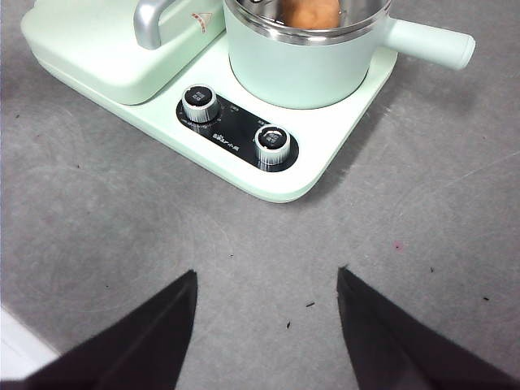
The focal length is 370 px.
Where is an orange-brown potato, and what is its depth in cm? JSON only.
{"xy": [302, 14], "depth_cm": 33.0}
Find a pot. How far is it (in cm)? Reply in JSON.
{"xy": [291, 67], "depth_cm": 32.4}
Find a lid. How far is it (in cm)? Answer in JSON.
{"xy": [87, 38], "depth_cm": 36.4}
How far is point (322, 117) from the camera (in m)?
0.367
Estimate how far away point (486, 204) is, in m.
0.387
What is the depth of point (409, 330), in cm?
8.2
